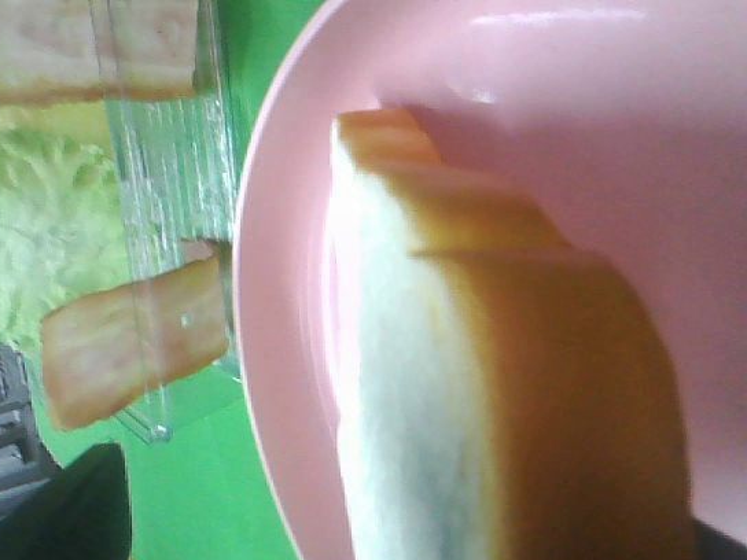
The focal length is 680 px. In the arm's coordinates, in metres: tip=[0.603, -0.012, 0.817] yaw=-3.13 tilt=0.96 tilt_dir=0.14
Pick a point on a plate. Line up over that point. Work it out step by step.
Plate: pixel (308, 273)
Where the gripper would land: (565, 358)
Offset right in the image ≈ -0.088 m
Offset up in the image ≈ -0.009 m, after correcting for the viewing angle (in raw pixels, the point is above the landing spot)
Image right, in the arm's axes = (cos(yaw), sin(yaw)) = (cos(-3.13), sin(-3.13)) = (-1.000, -0.012)
Image up, in the arm's axes = (-sin(yaw), cos(yaw)) = (0.012, -1.000)
Move = offset right · image right + offset up · image up = -0.088 · (-1.000, -0.012) + (-0.009) · (0.012, -1.000) = (0.088, 0.010) m
Goal = tip + move = (0.603, -0.012) + (0.088, 0.010) = (0.691, -0.002) m
Length of the move = √(0.088² + 0.010²) = 0.089 m
Lined up before the move (within 0.02 m)? 0.089 ≥ 0.02, so no
